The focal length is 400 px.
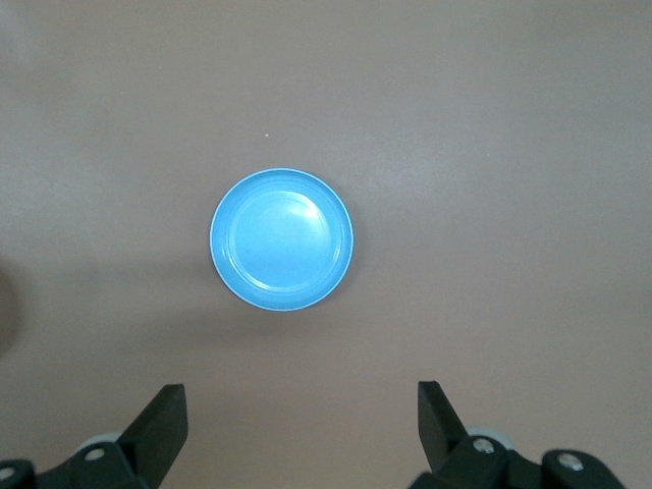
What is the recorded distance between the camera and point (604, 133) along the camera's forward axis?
21.79 inches

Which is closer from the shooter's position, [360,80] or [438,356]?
[360,80]

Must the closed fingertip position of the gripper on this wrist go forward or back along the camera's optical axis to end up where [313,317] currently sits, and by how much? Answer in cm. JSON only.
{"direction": "forward", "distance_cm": 41.1}

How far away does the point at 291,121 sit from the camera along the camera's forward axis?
0.549m

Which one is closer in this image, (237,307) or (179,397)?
(179,397)

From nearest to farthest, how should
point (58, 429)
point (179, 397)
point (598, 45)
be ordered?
point (179, 397)
point (598, 45)
point (58, 429)

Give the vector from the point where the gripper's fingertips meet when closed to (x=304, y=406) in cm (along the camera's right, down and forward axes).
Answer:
(-2.6, 18.1, 42.4)

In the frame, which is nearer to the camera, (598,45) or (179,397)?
(179,397)

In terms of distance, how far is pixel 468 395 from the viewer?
1.927ft

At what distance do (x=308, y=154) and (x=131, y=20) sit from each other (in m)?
0.301

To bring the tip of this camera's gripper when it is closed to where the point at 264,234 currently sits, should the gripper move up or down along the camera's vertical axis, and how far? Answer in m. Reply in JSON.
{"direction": "up", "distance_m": 0.076}

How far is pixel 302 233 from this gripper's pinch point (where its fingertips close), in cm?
40.2

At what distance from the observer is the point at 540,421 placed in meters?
0.592

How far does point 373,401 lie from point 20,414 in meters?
0.527

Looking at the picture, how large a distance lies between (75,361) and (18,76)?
0.409m

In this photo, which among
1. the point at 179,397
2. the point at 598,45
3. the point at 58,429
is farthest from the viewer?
the point at 58,429

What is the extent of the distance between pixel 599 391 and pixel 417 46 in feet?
1.885

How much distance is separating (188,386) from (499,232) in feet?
1.667

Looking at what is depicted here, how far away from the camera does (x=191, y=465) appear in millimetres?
593

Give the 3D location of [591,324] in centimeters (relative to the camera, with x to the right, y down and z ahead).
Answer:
(39.0, 11.6, 57.9)

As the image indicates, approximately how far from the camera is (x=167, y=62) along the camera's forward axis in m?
0.540

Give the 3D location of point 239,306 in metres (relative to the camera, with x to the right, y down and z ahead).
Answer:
(-0.129, 0.087, 0.573)

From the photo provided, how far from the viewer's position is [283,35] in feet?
1.766

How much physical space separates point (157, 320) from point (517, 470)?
562 mm

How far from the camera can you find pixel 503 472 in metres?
0.095

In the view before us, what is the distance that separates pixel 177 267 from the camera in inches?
22.32

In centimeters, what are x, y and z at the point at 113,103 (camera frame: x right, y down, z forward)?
(-30.0, -19.9, 54.5)
